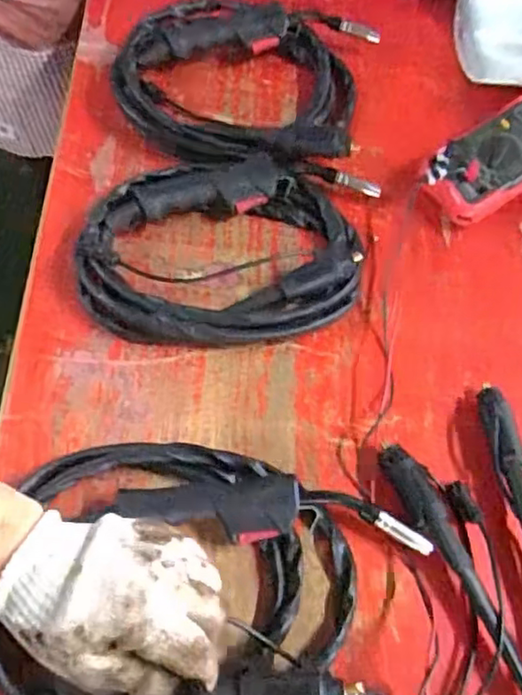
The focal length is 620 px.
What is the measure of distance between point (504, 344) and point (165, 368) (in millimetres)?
354

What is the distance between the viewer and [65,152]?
29.17 inches

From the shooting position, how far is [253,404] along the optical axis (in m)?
0.615

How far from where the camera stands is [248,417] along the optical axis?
609mm

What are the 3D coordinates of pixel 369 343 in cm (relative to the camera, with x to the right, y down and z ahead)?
(11.3, -0.4, 64.6)

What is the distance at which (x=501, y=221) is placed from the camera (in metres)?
0.690

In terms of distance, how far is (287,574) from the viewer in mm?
526

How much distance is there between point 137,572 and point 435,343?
408 mm

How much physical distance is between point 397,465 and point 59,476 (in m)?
0.296

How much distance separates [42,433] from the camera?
1.956 feet

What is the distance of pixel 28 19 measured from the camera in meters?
0.847

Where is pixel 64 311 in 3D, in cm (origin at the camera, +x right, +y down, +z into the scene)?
(-20.3, -3.7, 64.9)

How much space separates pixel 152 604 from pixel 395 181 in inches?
20.81

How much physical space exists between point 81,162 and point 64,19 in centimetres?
26.1

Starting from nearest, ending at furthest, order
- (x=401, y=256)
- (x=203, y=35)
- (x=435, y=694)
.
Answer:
(x=435, y=694), (x=401, y=256), (x=203, y=35)

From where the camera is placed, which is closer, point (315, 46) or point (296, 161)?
point (296, 161)

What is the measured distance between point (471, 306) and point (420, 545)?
0.885 feet

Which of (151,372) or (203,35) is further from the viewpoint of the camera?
(203,35)

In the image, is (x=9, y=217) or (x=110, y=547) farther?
(x=9, y=217)

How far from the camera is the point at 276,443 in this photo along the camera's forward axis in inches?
23.67

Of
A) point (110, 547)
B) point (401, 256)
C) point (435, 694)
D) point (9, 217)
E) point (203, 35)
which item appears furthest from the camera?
point (9, 217)

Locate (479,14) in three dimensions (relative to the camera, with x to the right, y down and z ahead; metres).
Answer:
(0.294, -0.447, 0.834)

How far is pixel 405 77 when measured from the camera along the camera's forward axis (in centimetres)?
79.9
